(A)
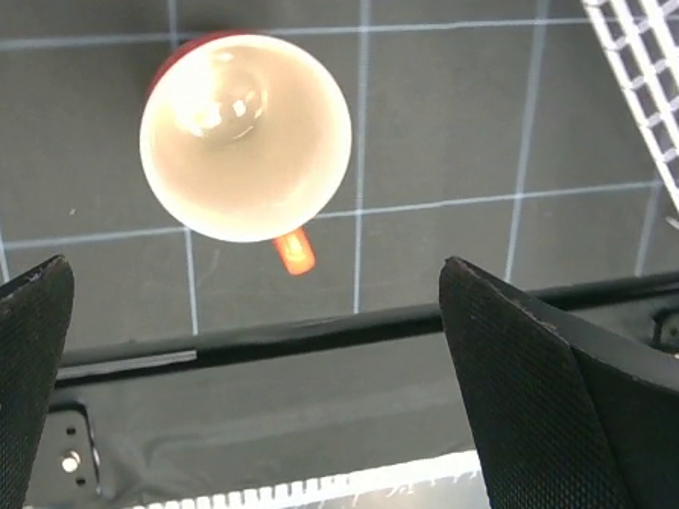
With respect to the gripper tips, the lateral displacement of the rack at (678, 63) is 222 millimeters right.
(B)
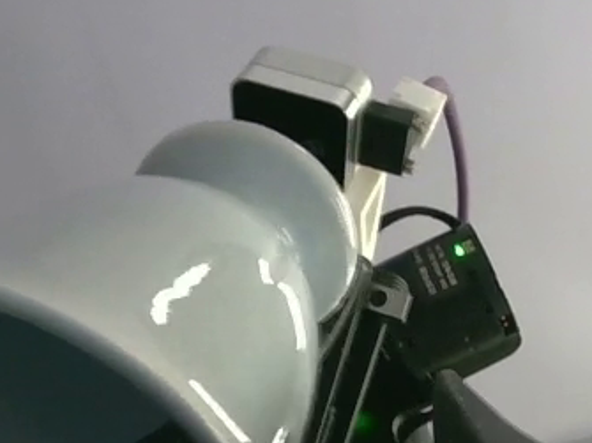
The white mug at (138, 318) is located 61 millimeters from the end effector's fingertips.
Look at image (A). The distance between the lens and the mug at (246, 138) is 332 millimeters.
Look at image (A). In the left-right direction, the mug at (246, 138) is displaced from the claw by 7 millimeters left.
